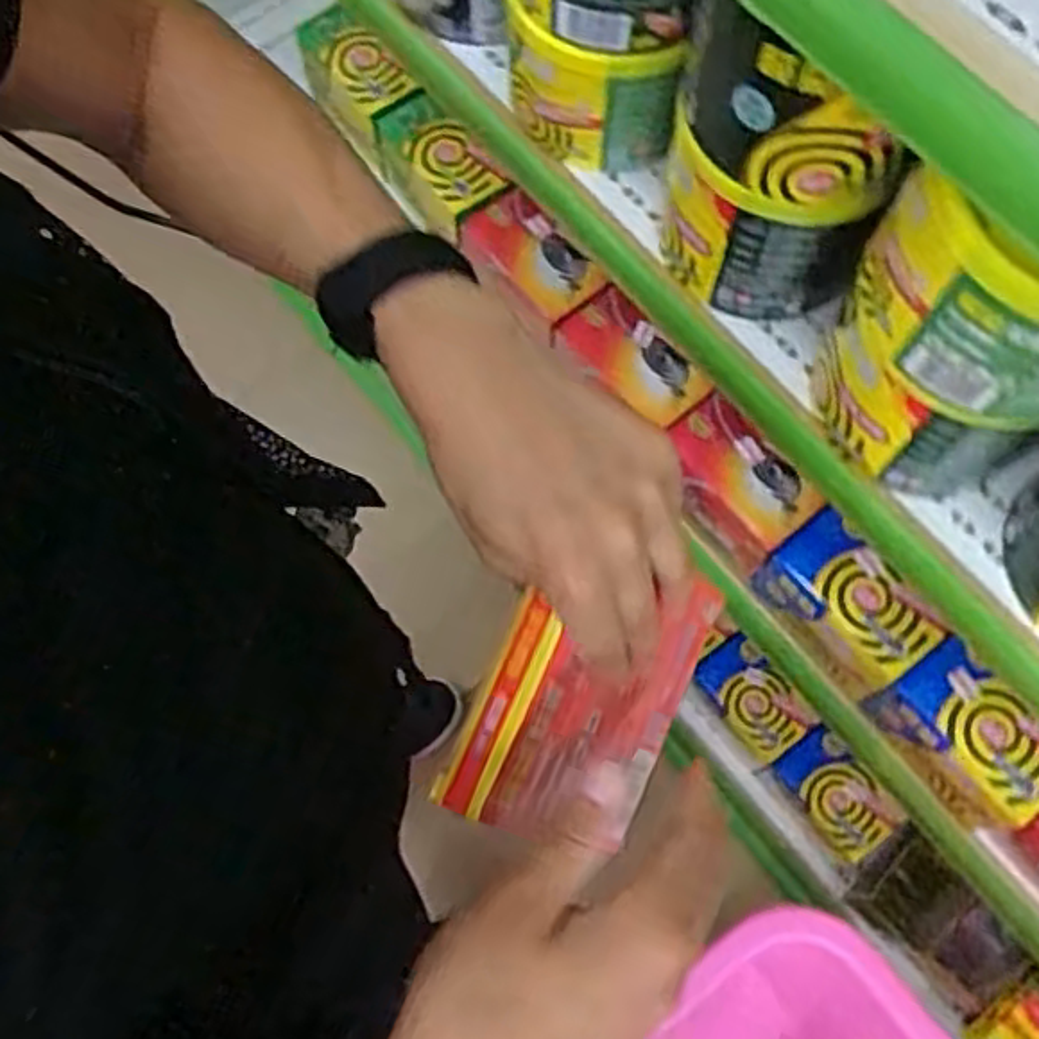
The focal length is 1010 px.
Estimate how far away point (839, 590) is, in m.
0.79
